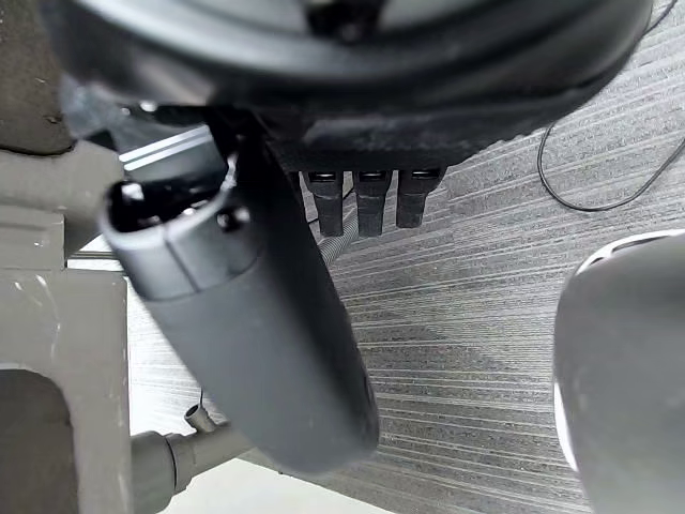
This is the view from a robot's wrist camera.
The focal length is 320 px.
Point <328, 448> further away than point <547, 286>?
[a] No
[b] Yes
Answer: [a] No
Point <443, 40> is how far from the camera?
[a] 0.019 metres
[b] 0.040 metres
Answer: [b] 0.040 metres
Is the separation between point <319, 284> and the camera under 0.04 metres?
[a] Yes
[b] No
Answer: [b] No
Let me know whether point <363, 291> is farther from the camera than 0.3 metres.
[a] No
[b] Yes
Answer: [b] Yes
Please tell me the depth of point <581, 149> as seen from the camera.
[a] 4.764 metres
[b] 0.512 metres
[c] 1.076 metres
[d] 2.265 metres
Answer: [b] 0.512 metres
If I'm looking through this camera, how far away is point <558, 288>?
[a] 0.094 metres
[b] 0.527 metres
[c] 0.167 metres
[d] 0.297 metres
Answer: [b] 0.527 metres
